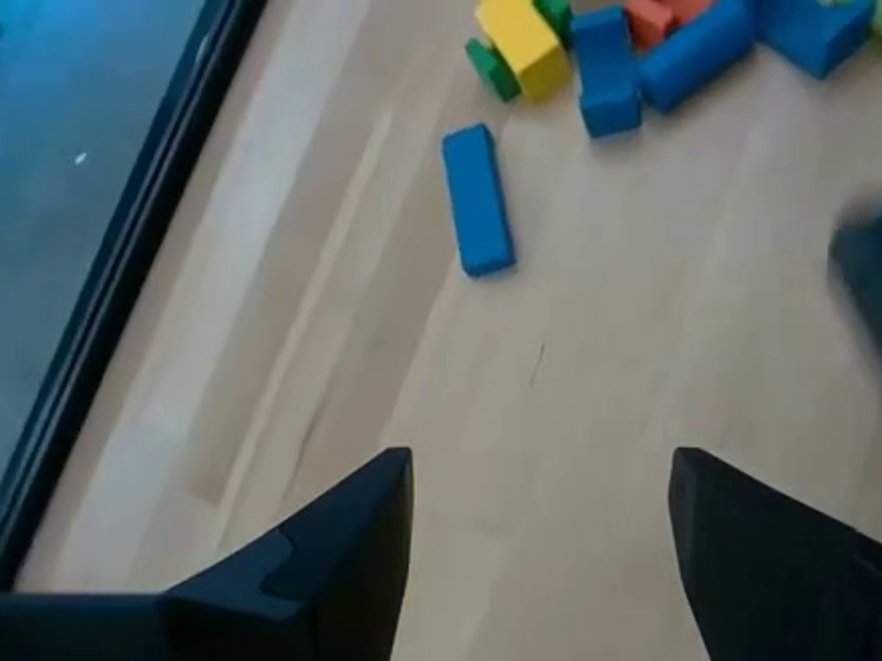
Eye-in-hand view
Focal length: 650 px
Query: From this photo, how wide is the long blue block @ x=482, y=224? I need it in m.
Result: 0.030
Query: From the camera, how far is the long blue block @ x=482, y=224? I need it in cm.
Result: 37.1
